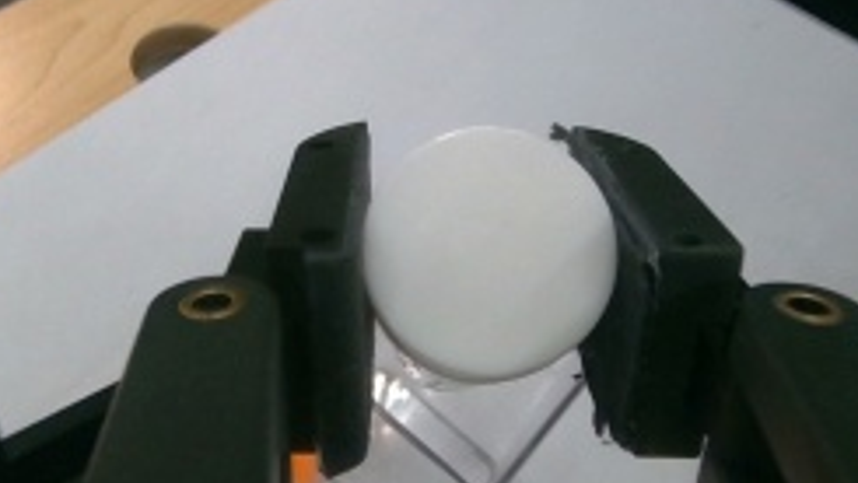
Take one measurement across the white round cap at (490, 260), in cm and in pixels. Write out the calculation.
Actual size: about 3.3 cm
Opposite edges: (490, 127), (490, 379)
Size in the image = 379 - 127 = 252 px
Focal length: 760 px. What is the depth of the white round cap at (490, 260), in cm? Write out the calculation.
Depth = focal length * actual size / size in the image = 760 * 3.3 / 252 = 10.0 cm
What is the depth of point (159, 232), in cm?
28.4
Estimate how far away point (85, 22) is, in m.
0.364
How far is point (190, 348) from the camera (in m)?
0.072
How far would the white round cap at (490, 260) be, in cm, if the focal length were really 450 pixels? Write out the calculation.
Depth = focal length * actual size / size in the image = 450 * 3.3 / 252 = 5.9 cm
